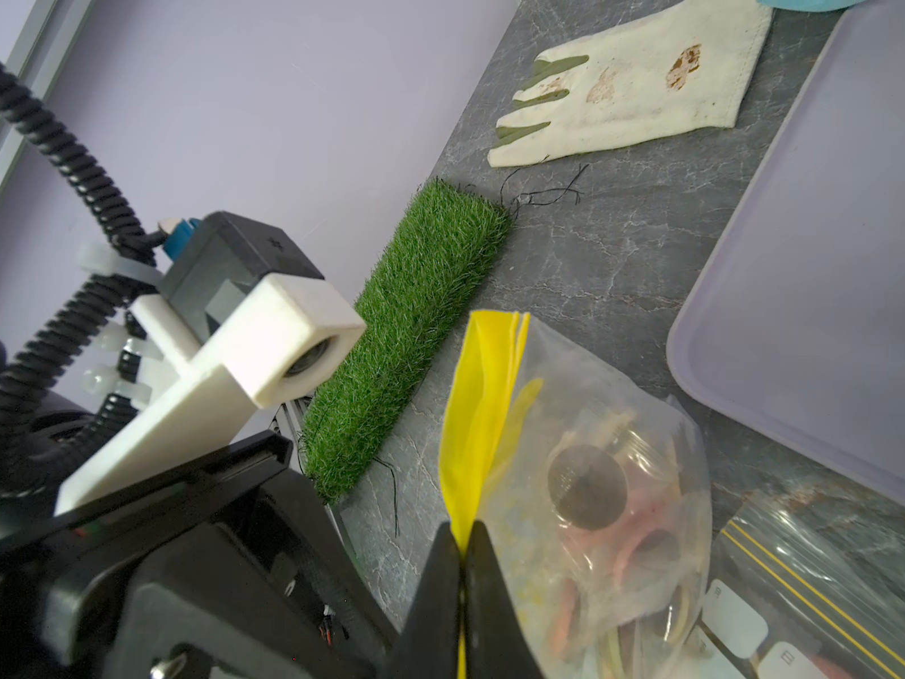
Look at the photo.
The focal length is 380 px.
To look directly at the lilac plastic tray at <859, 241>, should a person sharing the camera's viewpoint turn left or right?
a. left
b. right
b. right
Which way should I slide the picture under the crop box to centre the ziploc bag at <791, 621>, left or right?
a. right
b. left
b. left
